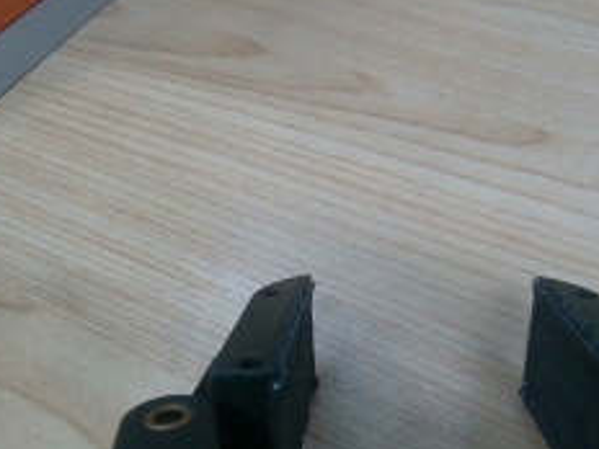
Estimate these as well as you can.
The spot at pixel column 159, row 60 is 0 centimetres above the work surface.
